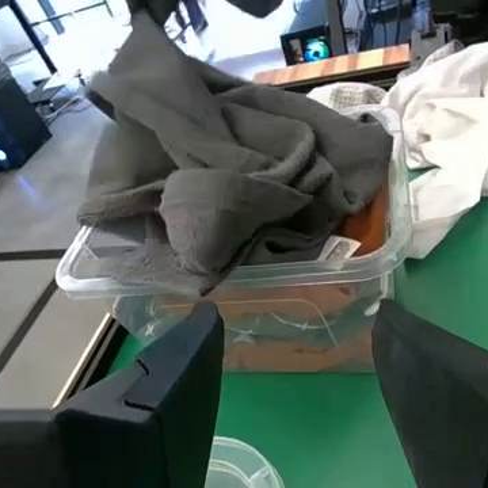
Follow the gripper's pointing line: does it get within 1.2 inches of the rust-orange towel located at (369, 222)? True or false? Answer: false
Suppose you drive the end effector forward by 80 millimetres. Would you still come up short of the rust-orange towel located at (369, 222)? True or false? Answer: true
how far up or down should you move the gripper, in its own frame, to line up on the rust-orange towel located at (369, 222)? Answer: 1.2 inches down
